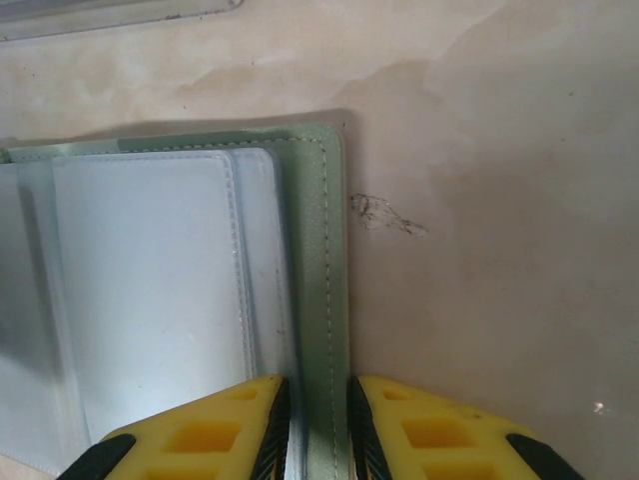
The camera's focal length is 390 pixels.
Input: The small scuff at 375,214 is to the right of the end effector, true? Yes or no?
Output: yes
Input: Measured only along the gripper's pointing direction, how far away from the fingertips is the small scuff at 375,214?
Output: approx. 0.008 meters
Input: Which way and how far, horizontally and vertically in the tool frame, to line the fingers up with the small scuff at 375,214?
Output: right 0.011 meters, up 0.042 meters
